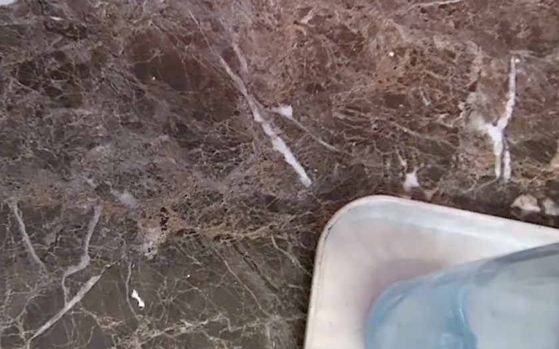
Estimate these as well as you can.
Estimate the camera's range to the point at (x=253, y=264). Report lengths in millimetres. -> About 236 millimetres.
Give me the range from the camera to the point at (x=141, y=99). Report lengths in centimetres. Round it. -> That's 24 centimetres.
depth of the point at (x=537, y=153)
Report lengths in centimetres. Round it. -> Close to 28 centimetres.
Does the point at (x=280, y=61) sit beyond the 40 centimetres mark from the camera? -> No.
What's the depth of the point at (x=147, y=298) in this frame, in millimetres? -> Its depth is about 221 millimetres.
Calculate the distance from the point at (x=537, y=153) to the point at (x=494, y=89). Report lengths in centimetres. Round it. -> ~4 centimetres
